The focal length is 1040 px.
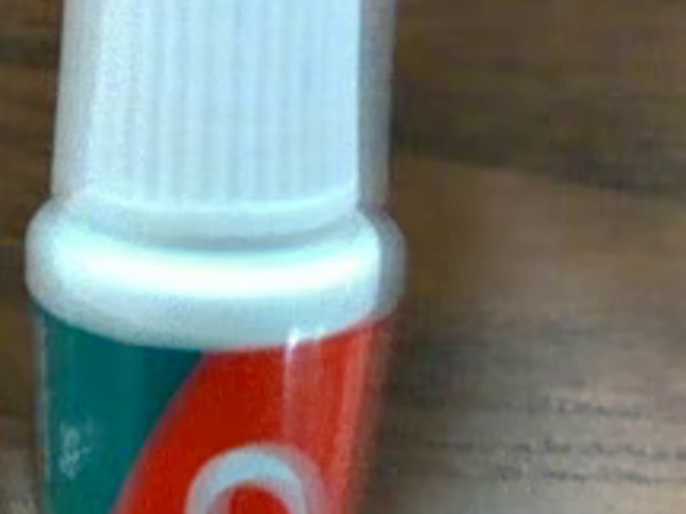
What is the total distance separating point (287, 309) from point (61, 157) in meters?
0.019

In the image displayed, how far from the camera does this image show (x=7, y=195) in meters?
0.073

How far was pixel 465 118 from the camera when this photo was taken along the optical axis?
7.7 centimetres

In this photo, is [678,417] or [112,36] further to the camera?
[678,417]

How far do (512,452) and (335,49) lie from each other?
38mm

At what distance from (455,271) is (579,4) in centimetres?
2.0

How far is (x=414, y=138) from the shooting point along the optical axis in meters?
0.077

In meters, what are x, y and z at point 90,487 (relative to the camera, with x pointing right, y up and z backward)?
(-0.016, -0.015, -0.065)

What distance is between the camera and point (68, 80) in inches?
2.69

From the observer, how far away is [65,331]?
64 millimetres

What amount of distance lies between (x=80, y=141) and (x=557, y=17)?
3.4cm

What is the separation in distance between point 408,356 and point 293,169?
0.023 m

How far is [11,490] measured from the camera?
8.0cm

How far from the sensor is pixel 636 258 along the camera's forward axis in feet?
0.273

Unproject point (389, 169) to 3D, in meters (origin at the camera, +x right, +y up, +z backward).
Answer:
(0.003, 0.006, -0.077)

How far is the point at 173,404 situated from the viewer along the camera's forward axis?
0.063 meters

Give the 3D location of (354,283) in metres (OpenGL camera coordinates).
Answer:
(0.000, -0.002, -0.066)

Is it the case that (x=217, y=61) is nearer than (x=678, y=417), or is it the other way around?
(x=217, y=61)

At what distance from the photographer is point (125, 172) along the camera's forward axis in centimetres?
6.4
